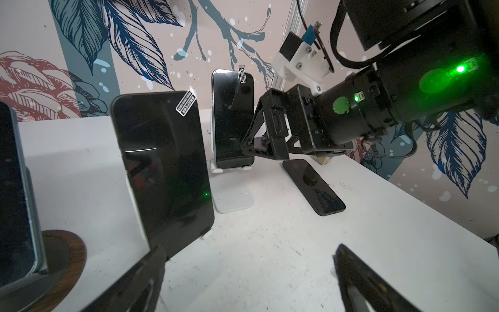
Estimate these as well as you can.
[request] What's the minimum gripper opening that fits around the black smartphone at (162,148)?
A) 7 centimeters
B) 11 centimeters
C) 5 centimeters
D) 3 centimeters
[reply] A
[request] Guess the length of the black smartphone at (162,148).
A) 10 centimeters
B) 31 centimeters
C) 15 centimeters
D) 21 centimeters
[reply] C
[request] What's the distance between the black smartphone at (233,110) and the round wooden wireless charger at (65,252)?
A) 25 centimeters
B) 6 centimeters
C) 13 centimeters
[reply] A
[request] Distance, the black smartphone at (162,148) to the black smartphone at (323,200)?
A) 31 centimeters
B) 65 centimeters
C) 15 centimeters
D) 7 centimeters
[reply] A
